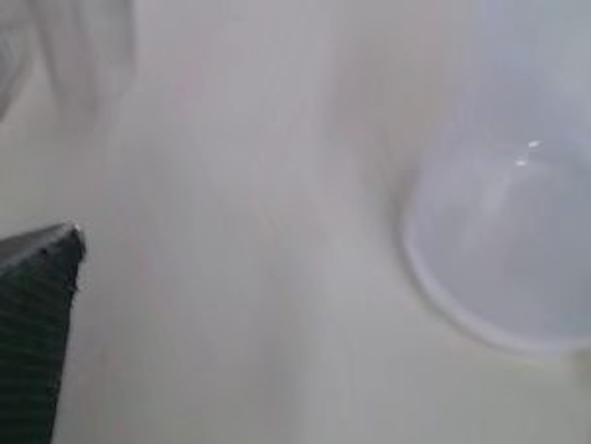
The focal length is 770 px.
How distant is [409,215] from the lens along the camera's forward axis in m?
0.270

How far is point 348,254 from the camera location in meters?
0.259

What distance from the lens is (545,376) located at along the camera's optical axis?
0.242 metres

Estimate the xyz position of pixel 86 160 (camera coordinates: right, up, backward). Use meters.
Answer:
(-0.073, 0.022, -0.267)

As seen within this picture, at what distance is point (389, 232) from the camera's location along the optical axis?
265mm

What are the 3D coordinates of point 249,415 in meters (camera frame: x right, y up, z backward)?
(-0.013, -0.056, -0.223)

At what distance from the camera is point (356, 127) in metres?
0.290

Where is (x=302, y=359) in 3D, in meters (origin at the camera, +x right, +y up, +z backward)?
(0.002, -0.041, -0.235)

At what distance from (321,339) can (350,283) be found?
2.3 cm

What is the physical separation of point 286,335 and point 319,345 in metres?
0.011

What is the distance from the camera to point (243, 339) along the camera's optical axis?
0.236 meters

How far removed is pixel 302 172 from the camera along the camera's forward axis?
27.5 centimetres

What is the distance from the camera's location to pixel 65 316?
93 millimetres

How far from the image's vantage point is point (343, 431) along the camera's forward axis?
0.224 meters
